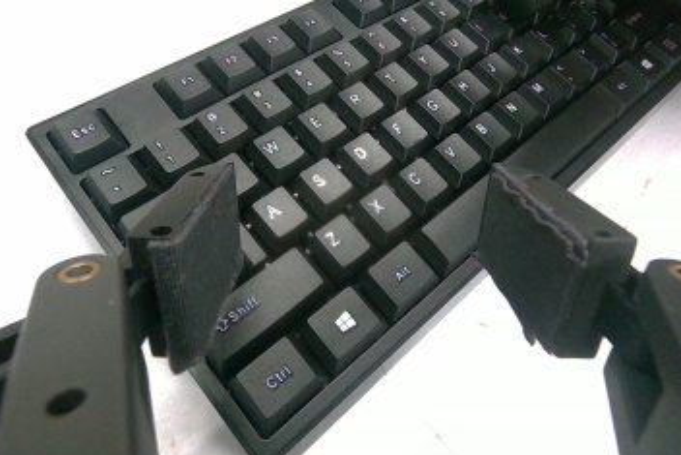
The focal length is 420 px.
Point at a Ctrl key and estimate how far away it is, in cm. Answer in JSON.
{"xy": [273, 386], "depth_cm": 11.0}
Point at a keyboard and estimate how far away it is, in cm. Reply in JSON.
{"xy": [362, 101], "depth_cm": 15.3}
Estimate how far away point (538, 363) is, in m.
0.142
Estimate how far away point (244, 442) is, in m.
0.107
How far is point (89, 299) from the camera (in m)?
0.067
